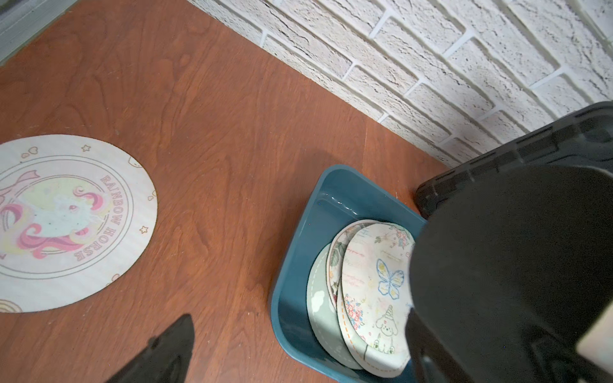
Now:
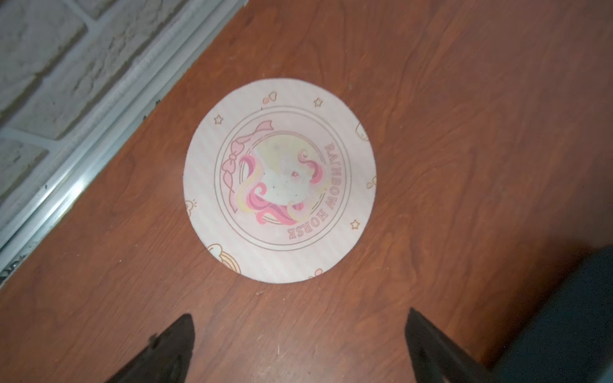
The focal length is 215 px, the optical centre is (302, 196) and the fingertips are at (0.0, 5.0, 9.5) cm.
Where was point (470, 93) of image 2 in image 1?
[216, 124]
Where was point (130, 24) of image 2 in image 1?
out of view
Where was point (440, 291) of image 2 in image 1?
[229, 253]
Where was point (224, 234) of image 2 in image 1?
out of view
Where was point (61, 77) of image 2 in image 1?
out of view
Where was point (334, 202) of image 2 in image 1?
[120, 219]
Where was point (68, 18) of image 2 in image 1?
out of view
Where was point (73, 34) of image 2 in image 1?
out of view
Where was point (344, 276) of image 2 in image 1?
[144, 272]
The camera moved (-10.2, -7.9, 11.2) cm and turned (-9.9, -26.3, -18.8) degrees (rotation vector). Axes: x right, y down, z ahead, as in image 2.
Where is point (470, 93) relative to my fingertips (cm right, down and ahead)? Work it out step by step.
Match in image 1: (216, 124)
Lens distortion: small
Without the rotation = (216, 124) rotated by (9.9, 26.3, 18.8) degrees = (349, 76)
Parallax in x = 349 - 470 = -121 px
Pixels from centre = 349 - 302 = 47 px
Depth = (focal length * move right - pixels from centre * move ahead) / parallax = (215 * (-10.2) - 47 * 11.2) / (-121) = (-2193 - 526.4) / (-121) = -2719.4 / (-121) = 22.5 cm
Right of the camera: about 17.7 cm
Down from the camera: about -10.2 cm
From the fingertips = (right, down, depth) - fingertips = (17.7, -10.2, 22.5) - (0.0, 5.0, 9.5) = (17.7, -15.2, 13.0) cm
Would closing now pinch that exact spot? no
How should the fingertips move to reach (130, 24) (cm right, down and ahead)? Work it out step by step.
Match in image 1: out of view, so can't triangulate
Estimated depth: about 18.6 cm
Right of the camera: about -14.8 cm
Down from the camera: about -14.0 cm
From the fingertips = (right, down, depth) - fingertips = (-14.8, -14.0, 18.6) - (0.0, 5.0, 9.5) = (-14.8, -19.0, 9.1) cm
Would closing now pinch that exact spot? no
